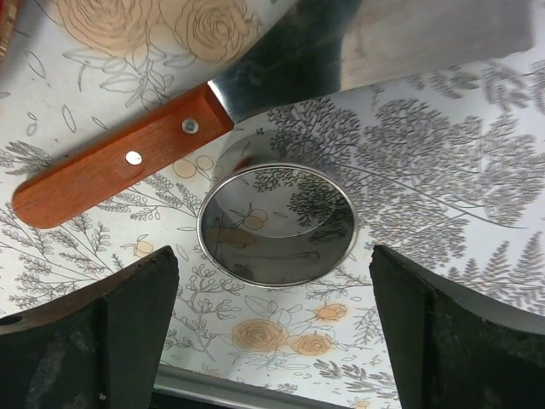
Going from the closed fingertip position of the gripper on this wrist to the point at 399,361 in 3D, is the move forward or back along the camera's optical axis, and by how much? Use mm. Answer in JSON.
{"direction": "back", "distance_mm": 35}

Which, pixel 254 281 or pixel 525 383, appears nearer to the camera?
pixel 525 383

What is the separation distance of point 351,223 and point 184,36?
11.4 cm

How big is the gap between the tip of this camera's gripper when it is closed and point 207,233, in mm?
42

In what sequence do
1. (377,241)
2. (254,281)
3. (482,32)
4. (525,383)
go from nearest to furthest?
(525,383) → (482,32) → (254,281) → (377,241)

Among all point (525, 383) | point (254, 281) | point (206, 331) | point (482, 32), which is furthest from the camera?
point (206, 331)

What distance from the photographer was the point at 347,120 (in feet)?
0.555

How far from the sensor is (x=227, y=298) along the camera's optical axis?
0.786ft

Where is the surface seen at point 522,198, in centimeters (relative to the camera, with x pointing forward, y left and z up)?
(19.5, -13.4, 0.3)

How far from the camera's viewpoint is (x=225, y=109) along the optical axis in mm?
159

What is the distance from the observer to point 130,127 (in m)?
0.159

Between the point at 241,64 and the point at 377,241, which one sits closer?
the point at 241,64

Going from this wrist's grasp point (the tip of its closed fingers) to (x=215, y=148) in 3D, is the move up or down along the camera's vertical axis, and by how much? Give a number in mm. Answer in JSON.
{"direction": "up", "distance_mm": 47}

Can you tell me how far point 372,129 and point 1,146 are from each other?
0.176 meters

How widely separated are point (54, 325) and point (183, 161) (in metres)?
0.118

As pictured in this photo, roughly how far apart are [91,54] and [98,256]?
0.382 feet

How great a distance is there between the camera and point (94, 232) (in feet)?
0.676

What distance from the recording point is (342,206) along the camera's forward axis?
0.646ft

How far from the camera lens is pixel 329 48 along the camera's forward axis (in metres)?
0.148

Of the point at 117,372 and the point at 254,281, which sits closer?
the point at 117,372

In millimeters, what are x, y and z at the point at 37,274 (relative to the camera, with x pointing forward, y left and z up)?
(225, 145, -43)

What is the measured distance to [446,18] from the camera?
0.469 feet

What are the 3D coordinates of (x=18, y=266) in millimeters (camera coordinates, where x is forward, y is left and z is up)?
(221, 153, -37)

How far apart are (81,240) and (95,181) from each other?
5.9cm

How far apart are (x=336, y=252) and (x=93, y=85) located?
0.135 meters

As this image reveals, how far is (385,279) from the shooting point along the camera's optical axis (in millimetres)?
128

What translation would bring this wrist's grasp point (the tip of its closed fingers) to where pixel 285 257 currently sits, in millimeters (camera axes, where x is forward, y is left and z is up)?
(48, -6, -8)
